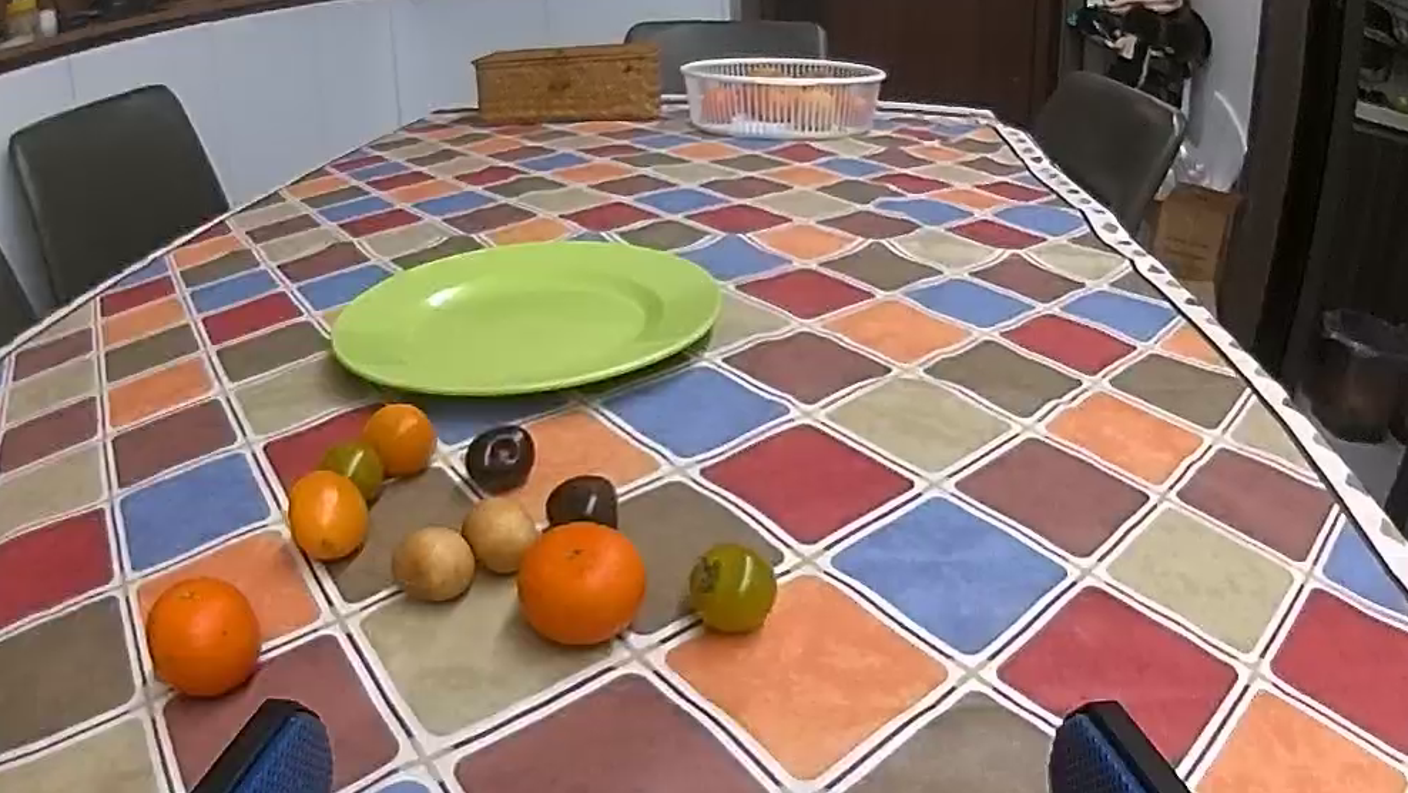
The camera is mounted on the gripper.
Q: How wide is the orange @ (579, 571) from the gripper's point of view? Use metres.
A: 0.040 m
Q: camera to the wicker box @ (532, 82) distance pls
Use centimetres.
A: 111.9 cm
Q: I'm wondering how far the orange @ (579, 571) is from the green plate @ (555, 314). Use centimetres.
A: 27.6 cm
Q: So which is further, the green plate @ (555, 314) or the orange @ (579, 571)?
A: the green plate
